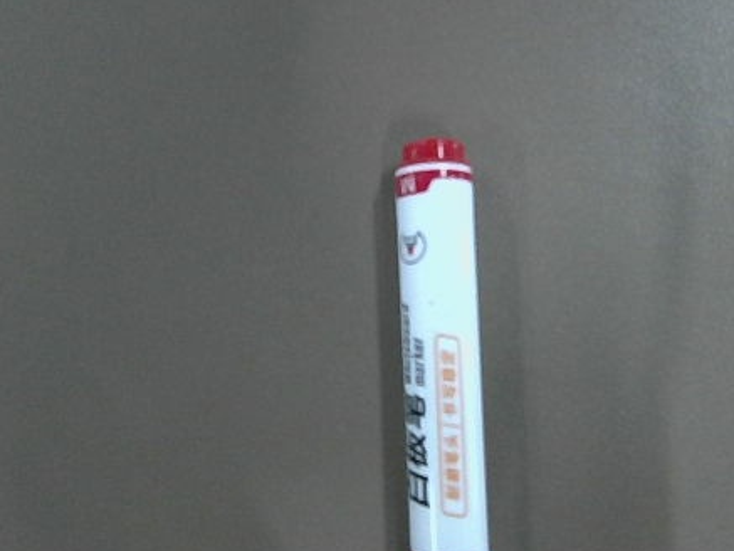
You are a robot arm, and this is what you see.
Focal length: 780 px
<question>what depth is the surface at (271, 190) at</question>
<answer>16.7 centimetres.</answer>
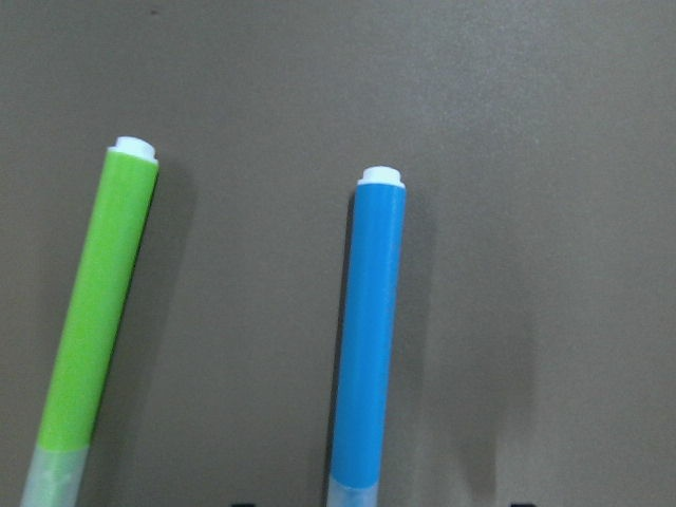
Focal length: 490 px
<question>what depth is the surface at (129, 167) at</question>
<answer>14.7 centimetres.</answer>
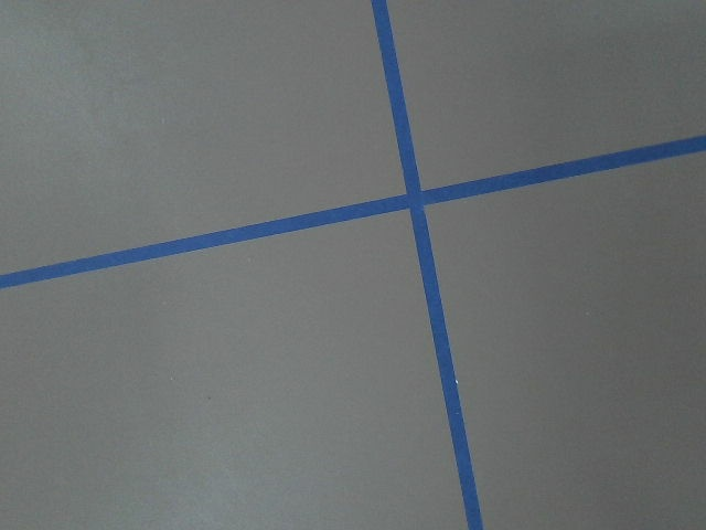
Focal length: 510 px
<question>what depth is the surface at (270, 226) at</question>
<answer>36.4 centimetres.</answer>
